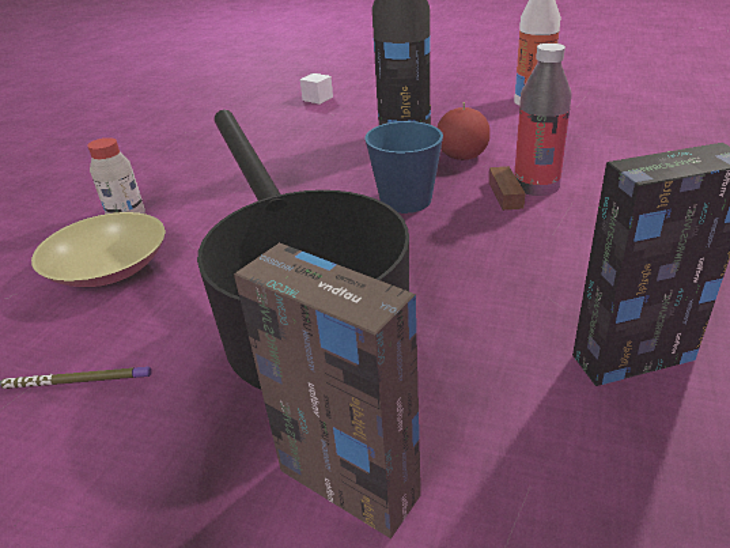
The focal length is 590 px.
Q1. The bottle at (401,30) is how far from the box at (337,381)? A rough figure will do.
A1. 561 millimeters.

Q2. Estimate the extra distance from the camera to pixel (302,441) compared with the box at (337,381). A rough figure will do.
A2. 62 millimeters.

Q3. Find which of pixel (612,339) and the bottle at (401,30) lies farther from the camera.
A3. The bottle at (401,30).

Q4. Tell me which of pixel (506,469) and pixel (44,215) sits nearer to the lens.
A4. Pixel (506,469).

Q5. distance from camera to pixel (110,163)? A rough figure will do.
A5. 680 millimeters.

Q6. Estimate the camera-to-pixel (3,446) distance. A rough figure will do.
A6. 462 millimeters.

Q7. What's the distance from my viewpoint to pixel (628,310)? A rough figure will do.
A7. 417 millimeters.

